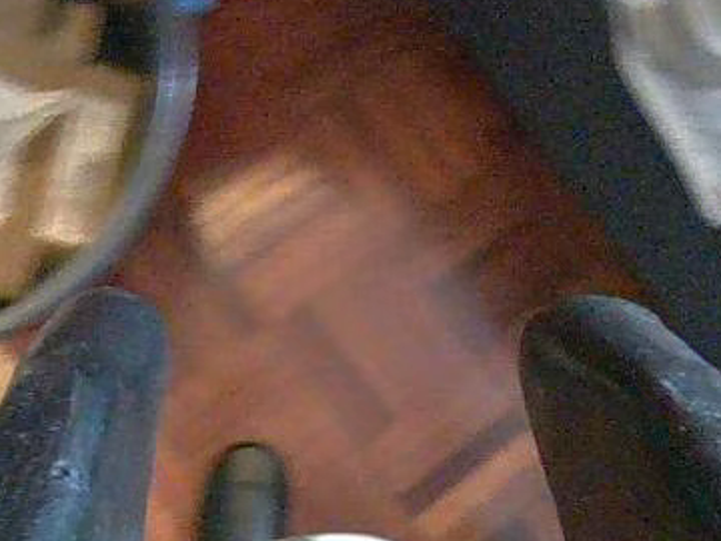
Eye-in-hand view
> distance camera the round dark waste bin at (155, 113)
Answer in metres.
Close to 0.381 m.
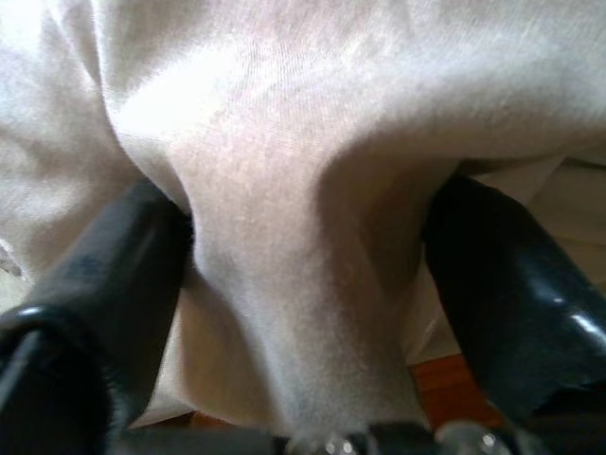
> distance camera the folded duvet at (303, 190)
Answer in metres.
Close to 0.054 m.
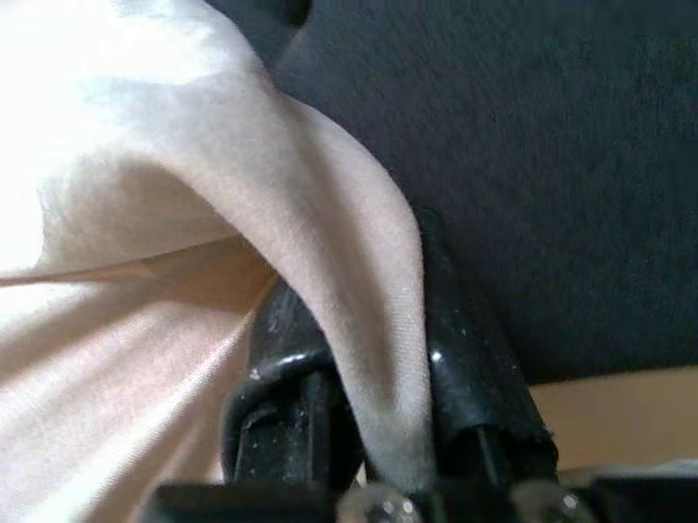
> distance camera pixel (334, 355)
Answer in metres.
Close to 0.057 m.
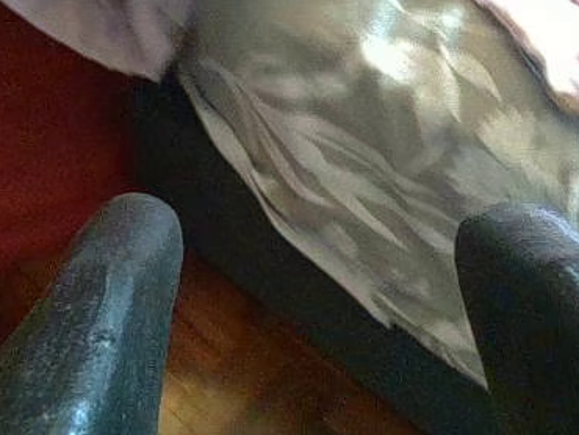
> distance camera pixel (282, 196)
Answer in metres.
Close to 0.504 m.
